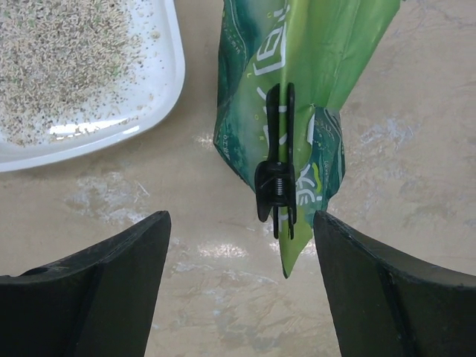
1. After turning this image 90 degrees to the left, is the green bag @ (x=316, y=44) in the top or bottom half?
Top
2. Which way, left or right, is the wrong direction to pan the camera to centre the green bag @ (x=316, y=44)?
Left
